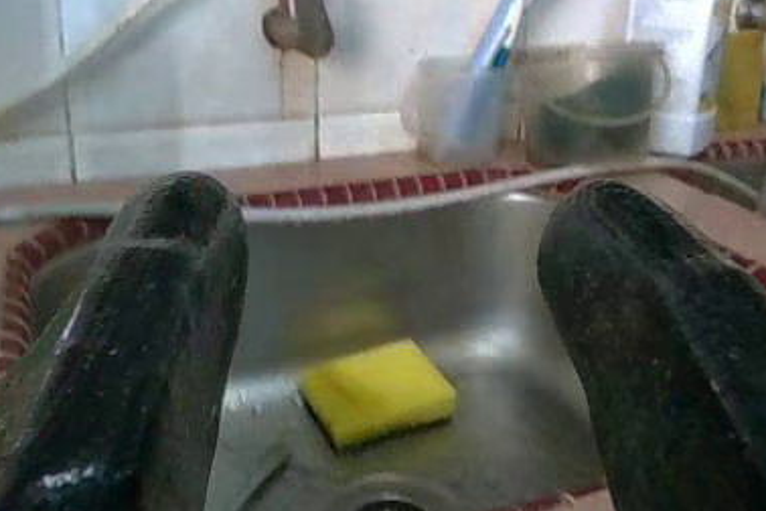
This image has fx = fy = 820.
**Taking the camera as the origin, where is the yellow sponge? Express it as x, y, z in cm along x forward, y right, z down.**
(58.5, 2.6, 16.8)

